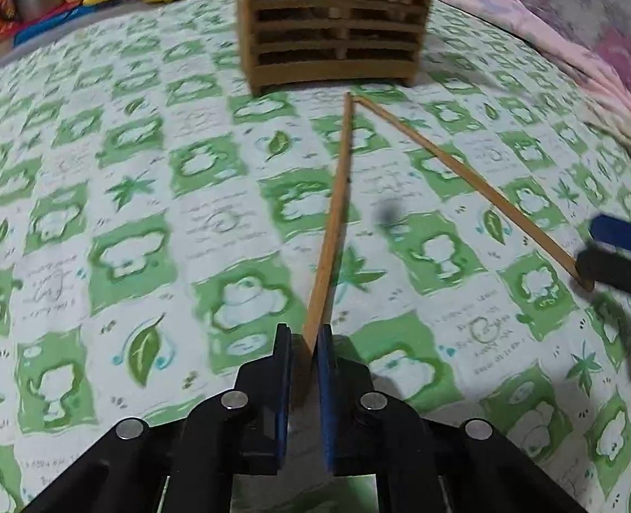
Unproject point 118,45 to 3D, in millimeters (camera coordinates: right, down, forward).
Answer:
(-229, -247, 291)

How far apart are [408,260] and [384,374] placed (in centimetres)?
5.6

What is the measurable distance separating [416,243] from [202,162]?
125mm

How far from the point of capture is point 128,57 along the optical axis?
26.8 cm

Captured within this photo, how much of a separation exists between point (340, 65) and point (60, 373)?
0.259 m

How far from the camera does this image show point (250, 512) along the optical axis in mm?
90

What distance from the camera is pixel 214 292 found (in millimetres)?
137

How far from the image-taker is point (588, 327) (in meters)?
0.140

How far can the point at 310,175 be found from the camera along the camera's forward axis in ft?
0.593

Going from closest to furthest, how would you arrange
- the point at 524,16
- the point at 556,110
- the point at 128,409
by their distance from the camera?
the point at 128,409 → the point at 556,110 → the point at 524,16

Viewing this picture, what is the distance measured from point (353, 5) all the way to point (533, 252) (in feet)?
0.648

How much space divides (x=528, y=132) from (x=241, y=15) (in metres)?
0.249

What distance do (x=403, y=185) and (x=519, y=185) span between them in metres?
0.090

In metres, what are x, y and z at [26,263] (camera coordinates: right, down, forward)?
(-0.153, 0.005, 0.132)

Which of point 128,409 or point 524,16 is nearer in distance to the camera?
point 128,409

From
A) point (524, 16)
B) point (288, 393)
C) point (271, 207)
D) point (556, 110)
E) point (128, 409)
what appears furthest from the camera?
point (524, 16)

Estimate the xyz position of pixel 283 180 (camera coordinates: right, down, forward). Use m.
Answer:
(-0.017, -0.040, 0.176)

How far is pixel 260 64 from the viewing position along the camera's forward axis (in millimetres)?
207

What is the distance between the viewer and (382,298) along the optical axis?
143 millimetres

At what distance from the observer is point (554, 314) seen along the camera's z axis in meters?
0.144

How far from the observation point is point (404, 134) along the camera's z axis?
0.212m

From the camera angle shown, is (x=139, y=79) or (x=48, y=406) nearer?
(x=48, y=406)

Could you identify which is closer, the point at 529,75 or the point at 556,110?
the point at 556,110
